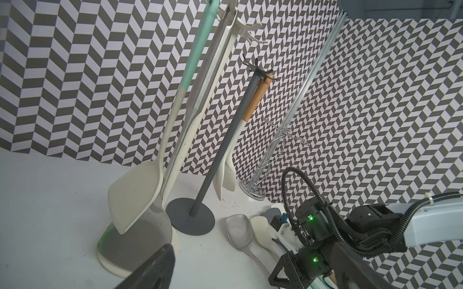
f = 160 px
the mint-handled spatula left-right relation to gripper: left
gripper approach offset of the mint-handled spatula: 0.136 m
